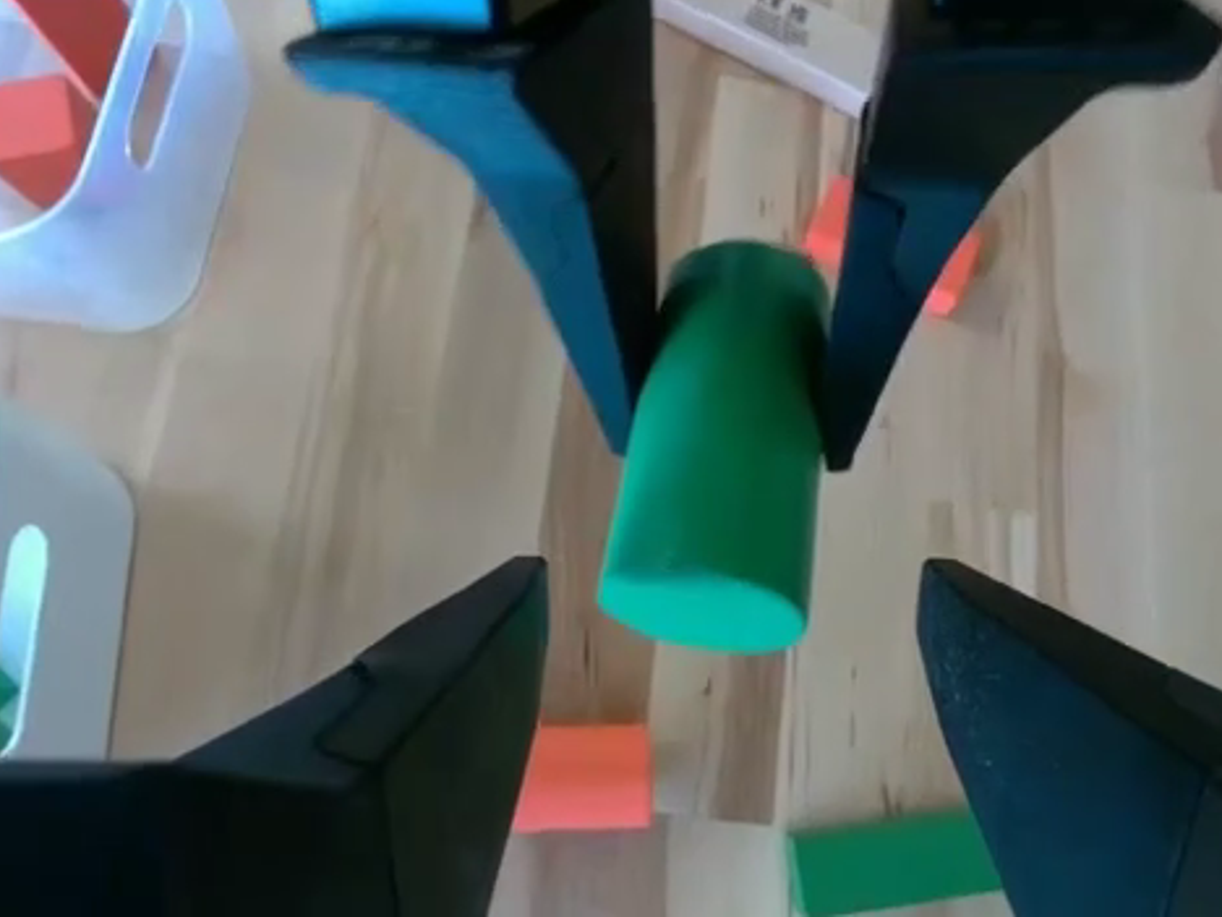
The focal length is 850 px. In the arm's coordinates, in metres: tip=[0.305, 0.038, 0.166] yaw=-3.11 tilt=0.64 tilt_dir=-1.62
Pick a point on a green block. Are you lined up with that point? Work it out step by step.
Green block: at (703, 589)
Where the gripper would land if lowered vertically: (746, 604)
Gap right in the image: about -0.005 m
Gap up in the image: about 0.002 m
Image right, in the arm's axes = (cos(yaw), sin(yaw)) = (cos(-3.11), sin(-3.11)) = (-1.000, -0.032)
Image up, in the arm's axes = (-sin(yaw), cos(yaw)) = (0.032, -1.000)
Move = gap right * image right + gap up * image up = -0.005 * (-1.000, -0.032) + 0.002 * (0.032, -1.000) = (0.005, -0.002) m
Goal = tip + move = (0.305, 0.038) + (0.005, -0.002) = (0.310, 0.036) m
Distance to move = sqrt(0.005^2 + (-0.002)^2) = 0.005 m
Lined up (within 0.02 m)? 0.005 < 0.02, so yes
